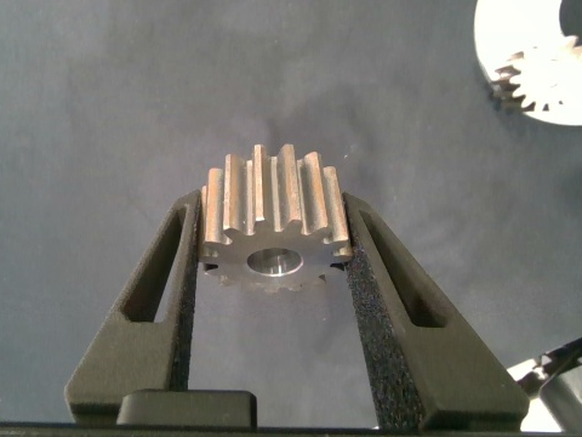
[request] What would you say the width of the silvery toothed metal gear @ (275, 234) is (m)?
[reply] The estimated width of the silvery toothed metal gear @ (275, 234) is 0.04 metres.
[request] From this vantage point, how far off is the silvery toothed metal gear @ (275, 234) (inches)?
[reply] Looking through the camera, the silvery toothed metal gear @ (275, 234) is about 4 inches away.
